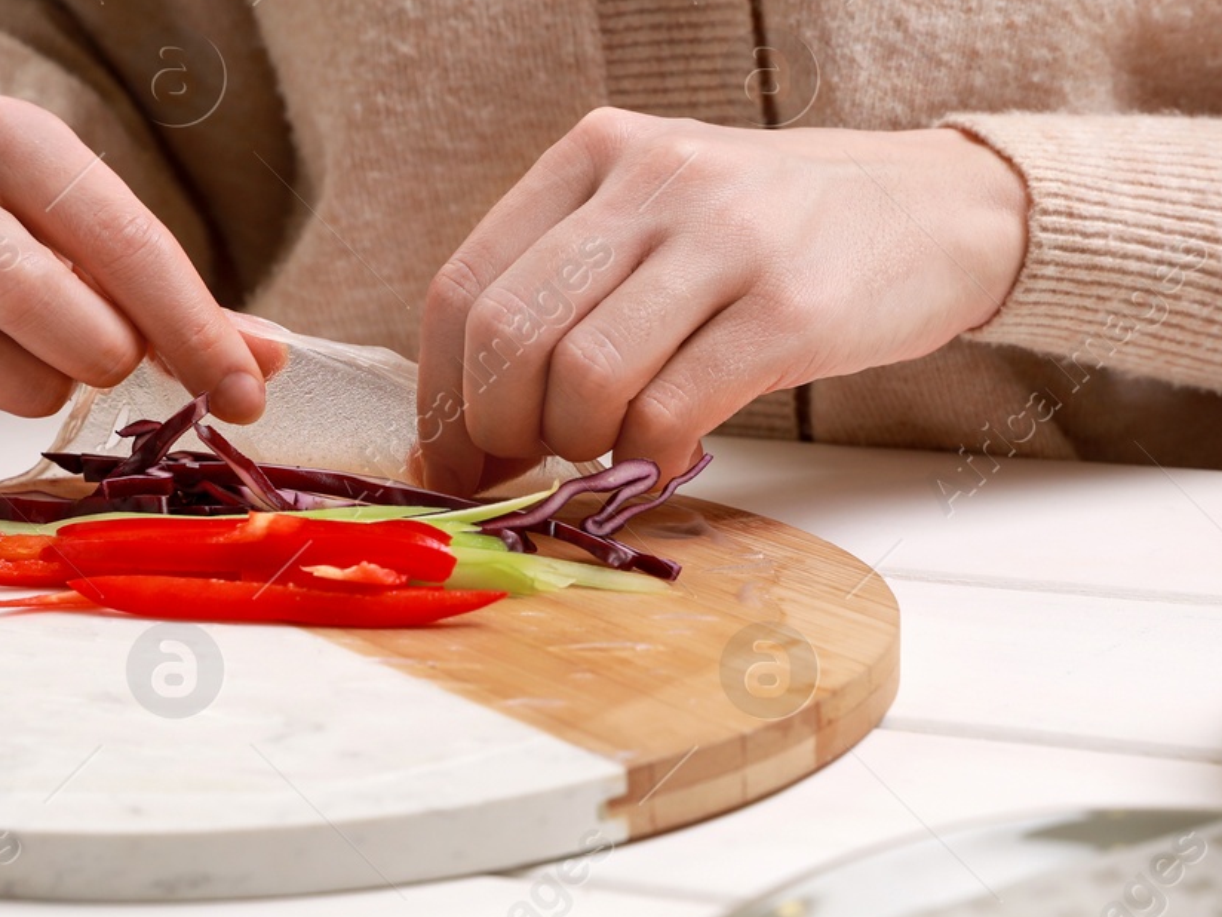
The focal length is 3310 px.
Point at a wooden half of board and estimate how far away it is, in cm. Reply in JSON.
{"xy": [682, 664], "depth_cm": 69.2}
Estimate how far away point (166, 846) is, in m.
0.621
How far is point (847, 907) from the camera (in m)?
0.572
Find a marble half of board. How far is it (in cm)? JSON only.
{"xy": [64, 739], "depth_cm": 65.6}
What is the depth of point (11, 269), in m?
0.793
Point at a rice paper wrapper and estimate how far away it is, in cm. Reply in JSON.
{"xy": [298, 413], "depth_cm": 84.6}
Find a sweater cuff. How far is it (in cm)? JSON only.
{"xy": [1209, 251], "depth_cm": 82.8}
